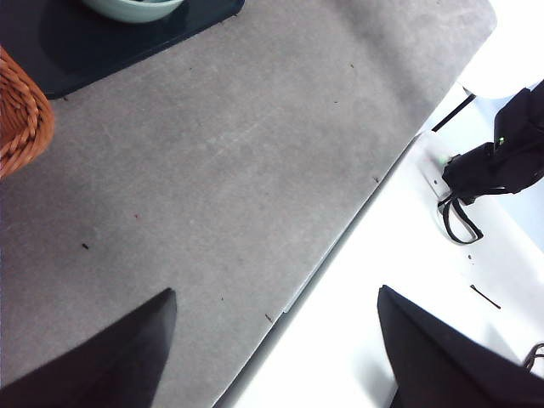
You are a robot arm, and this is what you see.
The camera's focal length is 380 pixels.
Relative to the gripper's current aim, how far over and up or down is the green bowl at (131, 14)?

Left 130mm; up 108mm.

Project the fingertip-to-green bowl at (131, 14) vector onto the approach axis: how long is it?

273mm.

